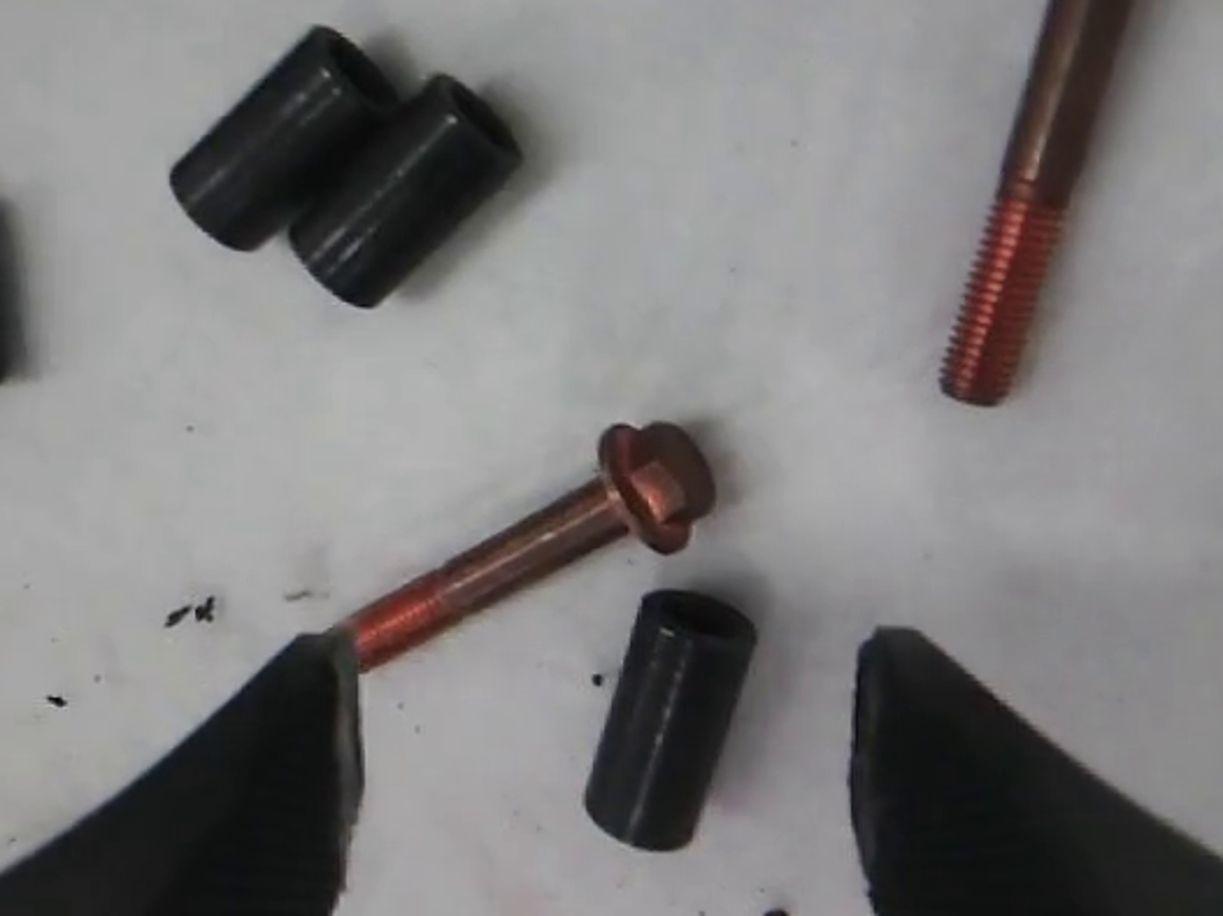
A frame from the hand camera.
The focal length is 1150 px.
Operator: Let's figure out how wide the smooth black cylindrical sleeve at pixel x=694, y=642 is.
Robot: 1.6 cm
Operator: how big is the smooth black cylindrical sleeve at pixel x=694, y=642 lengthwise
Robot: 3.6 cm
